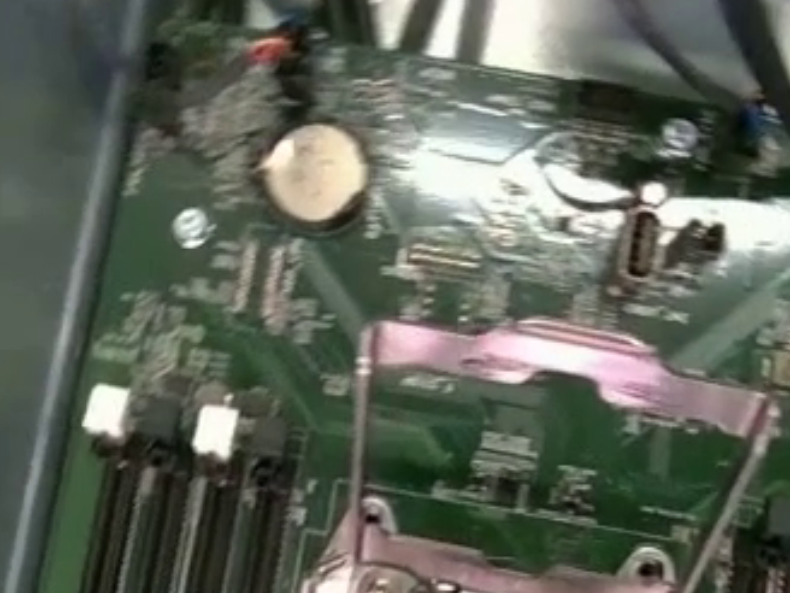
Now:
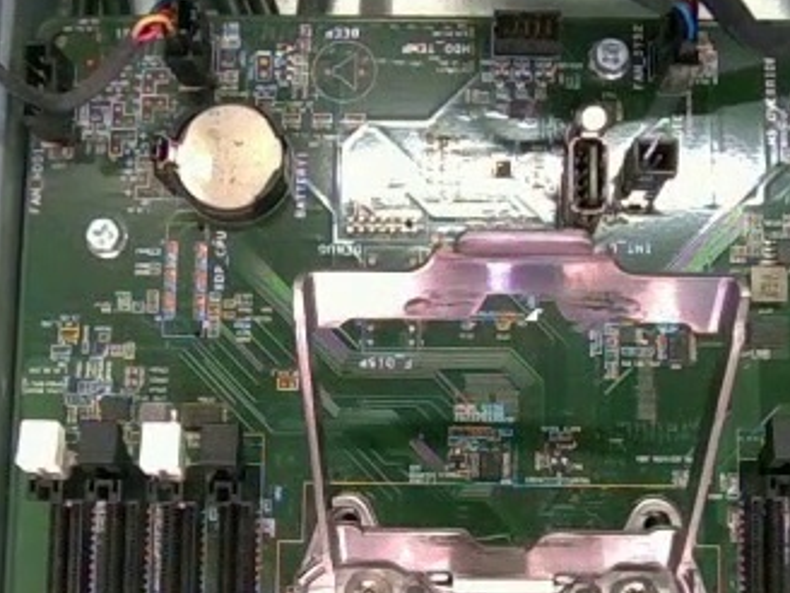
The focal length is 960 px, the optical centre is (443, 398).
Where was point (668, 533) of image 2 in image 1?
[664, 588]
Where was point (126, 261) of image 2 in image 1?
[207, 252]
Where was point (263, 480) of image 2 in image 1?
[300, 472]
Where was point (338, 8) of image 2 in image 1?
[435, 46]
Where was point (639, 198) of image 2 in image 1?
[683, 270]
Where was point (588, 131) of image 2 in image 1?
[647, 204]
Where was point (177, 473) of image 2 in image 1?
[225, 455]
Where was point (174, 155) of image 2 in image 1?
[267, 163]
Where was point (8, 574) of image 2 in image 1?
[56, 519]
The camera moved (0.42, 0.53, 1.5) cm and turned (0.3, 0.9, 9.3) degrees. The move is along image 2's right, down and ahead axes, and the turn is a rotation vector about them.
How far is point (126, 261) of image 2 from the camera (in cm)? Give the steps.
Same point in image 1: (207, 252)
Lens distortion: small
Without the rotation = (207, 252) rotated by (-0.3, -0.9, -9.3) degrees = (171, 298)
Shift in x = 171 - 126 = 45 px
Pixels from centre = 171 - 443 = -272 px
Depth = (focal length * move right - pixels from centre * move ahead) / shift = (960 * 0.42 - (-272) * 1.5) / 45 = (403.2 - (-408)) / 45 = 811.2 / 45 = 18.0 cm
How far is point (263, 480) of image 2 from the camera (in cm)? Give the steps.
Same point in image 1: (300, 472)
Lens distortion: small
Without the rotation = (300, 472) rotated by (-0.3, -0.9, -9.3) degrees = (299, 501)
Shift in x = 299 - 263 = 36 px
Pixels from centre = 299 - 443 = -144 px
Depth = (focal length * move right - pixels from centre * move ahead) / shift = (960 * 0.42 - (-144) * 1.5) / 36 = (403.2 - (-216)) / 36 = 619.2 / 36 = 17.2 cm
